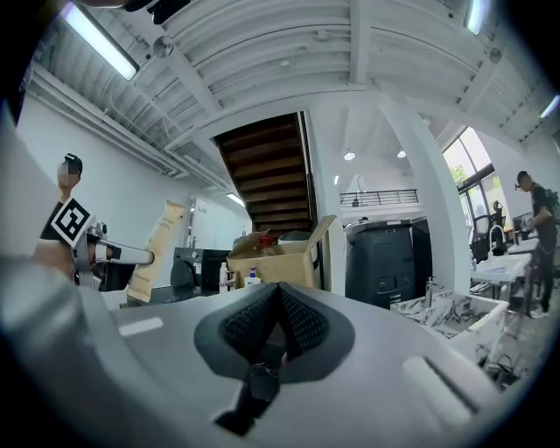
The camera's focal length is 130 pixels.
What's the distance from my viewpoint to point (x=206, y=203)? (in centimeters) About 301 cm
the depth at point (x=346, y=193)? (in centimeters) About 569 cm
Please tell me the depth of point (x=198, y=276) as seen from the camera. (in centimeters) About 111 cm
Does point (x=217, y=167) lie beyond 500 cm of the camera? No
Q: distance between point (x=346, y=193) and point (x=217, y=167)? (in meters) About 5.39 m
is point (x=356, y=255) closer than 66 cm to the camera No
